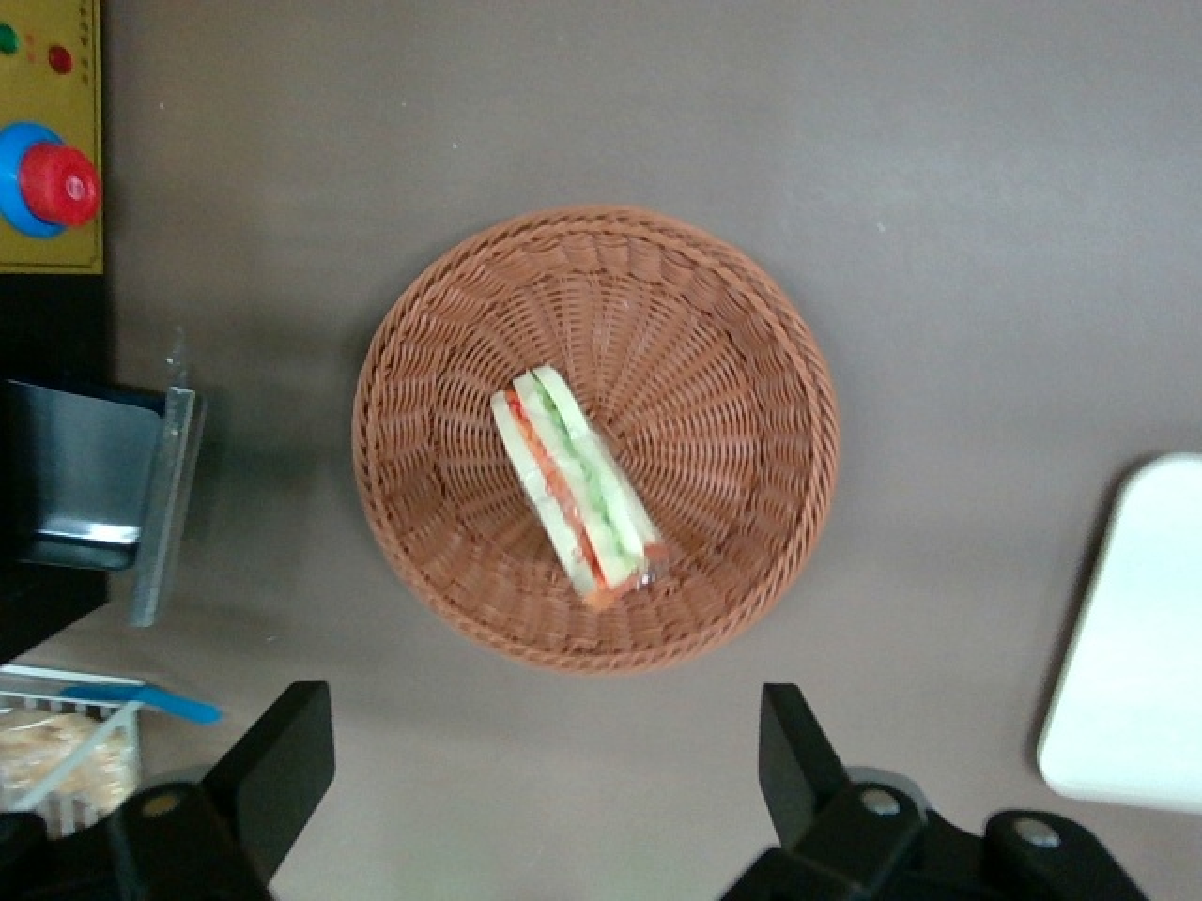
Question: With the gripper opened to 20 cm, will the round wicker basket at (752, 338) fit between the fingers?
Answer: no

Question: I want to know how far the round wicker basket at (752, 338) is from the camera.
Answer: About 43.9 cm.

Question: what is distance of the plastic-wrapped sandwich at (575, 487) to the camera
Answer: Maybe 41.2 cm.

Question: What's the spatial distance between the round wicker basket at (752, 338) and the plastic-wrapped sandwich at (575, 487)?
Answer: My estimate is 14.0 cm.

